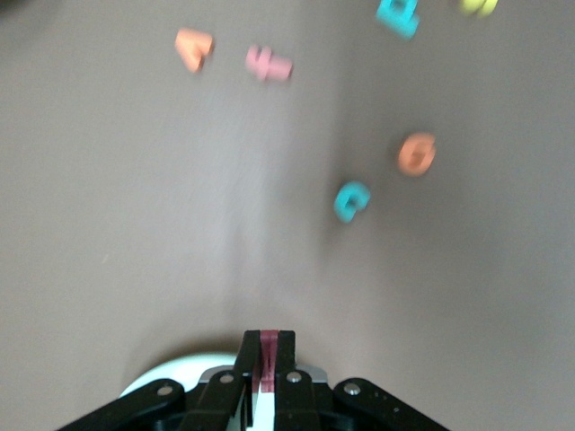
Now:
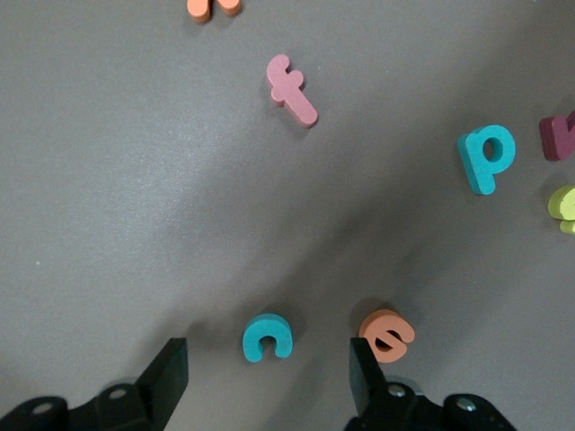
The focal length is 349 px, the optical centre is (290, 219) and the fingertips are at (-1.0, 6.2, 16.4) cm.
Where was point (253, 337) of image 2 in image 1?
[341, 205]
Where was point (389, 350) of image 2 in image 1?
[424, 156]
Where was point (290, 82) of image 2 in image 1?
[265, 56]
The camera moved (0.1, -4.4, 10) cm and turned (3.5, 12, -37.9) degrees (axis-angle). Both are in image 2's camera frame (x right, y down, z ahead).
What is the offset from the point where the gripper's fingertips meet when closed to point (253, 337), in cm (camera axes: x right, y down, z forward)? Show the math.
In image 1: (341, 205)
Lens distortion: small
Without the rotation = (341, 205) rotated by (-3.5, -12, 37.9) degrees = (264, 236)
Disparity in y = 236 - 337 = -101 px
Pixels from centre = 236 - 219 = 17 px
Depth = (focal length · move down - pixels from centre · move ahead) / disparity = (349 · (-4.4) - 17 · 10) / (-101) = (-1535.6 - 170) / (-101) = -1705.6 / (-101) = 16.9 cm
Right of the camera = (x - centre x) · depth / focal length = (253 - 290) · 16.9 / 349 = -1.8 cm
Down from the camera = (y - centre y) · depth / focal length = (337 - 219) · 16.9 / 349 = 5.7 cm
Offset = (right, down, depth) - fingertips = (-1.8, 5.7, 16.9) - (-1.0, 6.2, 16.4) = (-0.8, -0.5, 0.5) cm
Between the fingers? maybe
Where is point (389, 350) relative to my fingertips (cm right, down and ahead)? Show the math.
In image 1: (424, 156)
Lens distortion: small
Without the rotation = (424, 156) rotated by (-3.5, -12, 37.9) degrees = (353, 246)
Disparity in y = 246 - 350 = -104 px
Pixels from centre = 246 - 219 = 27 px
Depth = (focal length · move down - pixels from centre · move ahead) / disparity = (349 · (-4.4) - 27 · 10) / (-104) = (-1535.6 - 270) / (-104) = -1805.6 / (-104) = 17.4 cm
Right of the camera = (x - centre x) · depth / focal length = (389 - 290) · 17.4 / 349 = 4.9 cm
Down from the camera = (y - centre y) · depth / focal length = (350 - 219) · 17.4 / 349 = 6.5 cm
Offset = (right, down, depth) - fingertips = (4.9, 6.5, 17.4) - (-1.0, 6.2, 16.4) = (5.9, 0.3, 1.0) cm
Between the fingers? no
